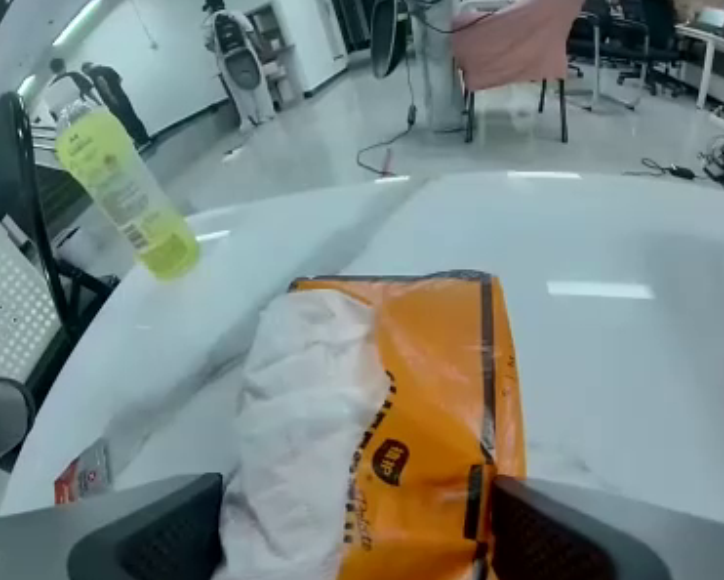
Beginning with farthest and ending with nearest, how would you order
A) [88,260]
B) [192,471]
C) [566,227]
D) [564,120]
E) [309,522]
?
1. [88,260]
2. [564,120]
3. [566,227]
4. [192,471]
5. [309,522]

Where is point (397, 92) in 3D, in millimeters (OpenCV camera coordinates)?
(327, -1830, 2529)

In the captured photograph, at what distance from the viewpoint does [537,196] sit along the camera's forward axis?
0.244 meters

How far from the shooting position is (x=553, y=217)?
21.9cm

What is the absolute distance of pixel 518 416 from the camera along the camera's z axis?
0.080 meters

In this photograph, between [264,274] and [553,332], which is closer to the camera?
[553,332]

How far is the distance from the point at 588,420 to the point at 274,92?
13.785ft

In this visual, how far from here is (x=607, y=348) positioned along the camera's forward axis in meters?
0.135

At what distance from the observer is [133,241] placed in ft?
0.813

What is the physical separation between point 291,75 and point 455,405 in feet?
13.686

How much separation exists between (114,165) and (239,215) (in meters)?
0.157

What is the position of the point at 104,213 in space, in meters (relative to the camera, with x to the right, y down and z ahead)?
(-0.241, -0.081, 0.226)

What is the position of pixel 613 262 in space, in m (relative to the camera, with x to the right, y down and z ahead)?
(0.177, -0.025, 0.174)

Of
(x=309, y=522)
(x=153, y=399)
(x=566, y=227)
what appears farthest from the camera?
(x=566, y=227)

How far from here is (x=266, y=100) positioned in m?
2.936

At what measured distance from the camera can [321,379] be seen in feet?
0.275

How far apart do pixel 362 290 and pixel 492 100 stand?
240.6 cm

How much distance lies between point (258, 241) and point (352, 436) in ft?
0.850

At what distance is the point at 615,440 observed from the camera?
4.06 inches

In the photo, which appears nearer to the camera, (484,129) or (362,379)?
(362,379)

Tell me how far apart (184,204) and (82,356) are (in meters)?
2.009

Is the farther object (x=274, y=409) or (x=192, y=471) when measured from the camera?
(x=192, y=471)

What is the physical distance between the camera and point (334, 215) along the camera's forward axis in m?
0.289
